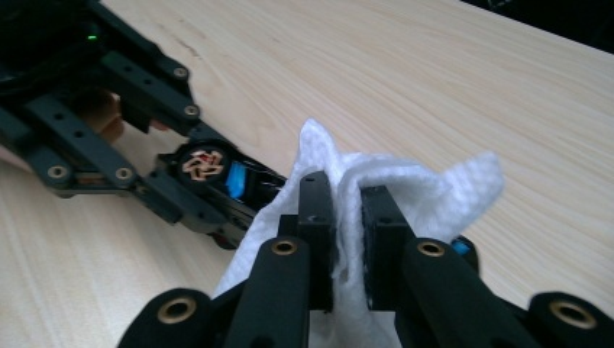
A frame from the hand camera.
<question>Using depth, how far is the white wipe @ x=406, y=190 from pixel x=131, y=251, in meters? A rough figure will do.</question>
<answer>0.16</answer>
<question>Depth estimate for the white wipe @ x=406, y=190, please. Measure in meters. A rough figure will do.</question>
<answer>0.09</answer>
<question>For this image, determine the depth of pixel x=151, y=168. Measure in meters. A rough figure will do.</question>
<answer>0.22</answer>
<question>what depth is pixel x=131, y=251 at
Measure in meters. A rough figure will do.</question>
<answer>0.18</answer>
<question>distance camera pixel x=89, y=93
Measure in meters. A rough figure will do.</question>
<answer>0.16</answer>
<question>Distance of pixel x=419, y=216 from the lens, in meters? A rough figure will do.</question>
<answer>0.10</answer>
<question>Which has the larger distance to the camera, pixel x=377, y=282 or pixel x=142, y=152?</question>
<answer>pixel x=142, y=152</answer>
<question>distance from camera to pixel x=232, y=135, in meters? A rough figure will do.</question>
<answer>0.24</answer>
